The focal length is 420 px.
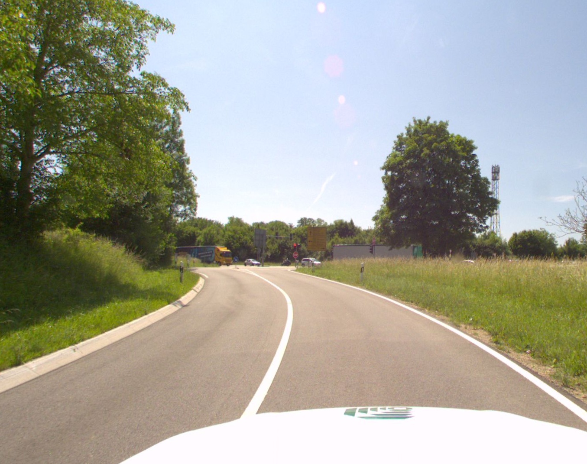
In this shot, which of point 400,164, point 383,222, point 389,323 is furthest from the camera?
point 400,164

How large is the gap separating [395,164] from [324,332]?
108 feet

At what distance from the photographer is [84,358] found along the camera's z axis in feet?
23.3

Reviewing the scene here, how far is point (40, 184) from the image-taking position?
16.4 metres

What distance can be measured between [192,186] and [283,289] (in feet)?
108

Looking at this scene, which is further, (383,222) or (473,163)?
(473,163)

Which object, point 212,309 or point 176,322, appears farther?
point 212,309

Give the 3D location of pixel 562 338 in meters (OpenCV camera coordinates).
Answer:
(4.43, 1.73, 6.17)

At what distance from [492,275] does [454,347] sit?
9.05m

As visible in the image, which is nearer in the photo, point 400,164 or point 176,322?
point 176,322

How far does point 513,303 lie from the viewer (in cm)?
1060

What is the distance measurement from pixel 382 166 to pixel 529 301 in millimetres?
30530

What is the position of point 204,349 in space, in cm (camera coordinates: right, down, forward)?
(-136, 189, 715)

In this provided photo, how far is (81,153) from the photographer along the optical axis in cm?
1886

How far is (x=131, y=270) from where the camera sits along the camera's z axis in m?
22.2

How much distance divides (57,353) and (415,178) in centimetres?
3469

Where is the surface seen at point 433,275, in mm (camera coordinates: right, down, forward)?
(6410, 1940, 18177)

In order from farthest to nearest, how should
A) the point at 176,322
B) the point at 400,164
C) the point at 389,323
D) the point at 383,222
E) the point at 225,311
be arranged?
the point at 400,164 → the point at 383,222 → the point at 225,311 → the point at 176,322 → the point at 389,323

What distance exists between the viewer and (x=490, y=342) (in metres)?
6.26

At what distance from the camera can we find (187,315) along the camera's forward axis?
11.4 metres

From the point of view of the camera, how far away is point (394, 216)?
37178mm

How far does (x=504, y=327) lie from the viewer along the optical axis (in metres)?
7.16

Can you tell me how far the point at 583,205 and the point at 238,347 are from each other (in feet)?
50.8
